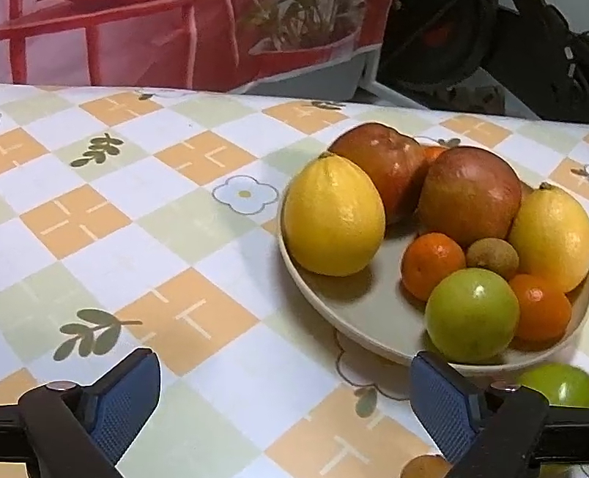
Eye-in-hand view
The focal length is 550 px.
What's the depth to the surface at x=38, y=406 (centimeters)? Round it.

9 centimeters

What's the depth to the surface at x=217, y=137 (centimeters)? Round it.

43 centimeters

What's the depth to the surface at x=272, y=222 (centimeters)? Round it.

35 centimeters

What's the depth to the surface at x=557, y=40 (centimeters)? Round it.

106 centimeters

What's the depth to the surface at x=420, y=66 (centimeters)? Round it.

143 centimeters

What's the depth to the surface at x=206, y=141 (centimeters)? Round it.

42 centimeters

